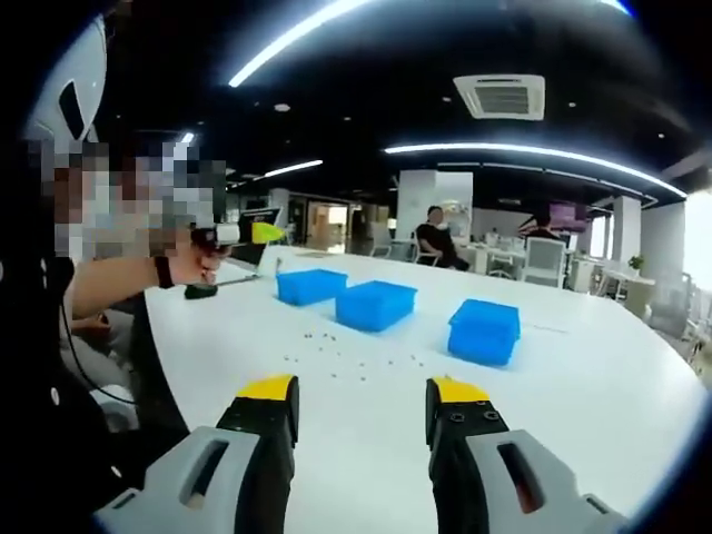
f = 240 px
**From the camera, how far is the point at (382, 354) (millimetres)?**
around 348 mm

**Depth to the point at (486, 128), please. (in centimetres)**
around 243 cm

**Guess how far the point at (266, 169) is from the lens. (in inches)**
around 180 in

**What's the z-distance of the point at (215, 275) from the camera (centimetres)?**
around 32 cm

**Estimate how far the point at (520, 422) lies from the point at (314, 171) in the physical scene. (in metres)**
around 5.07 m

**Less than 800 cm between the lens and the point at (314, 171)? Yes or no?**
yes

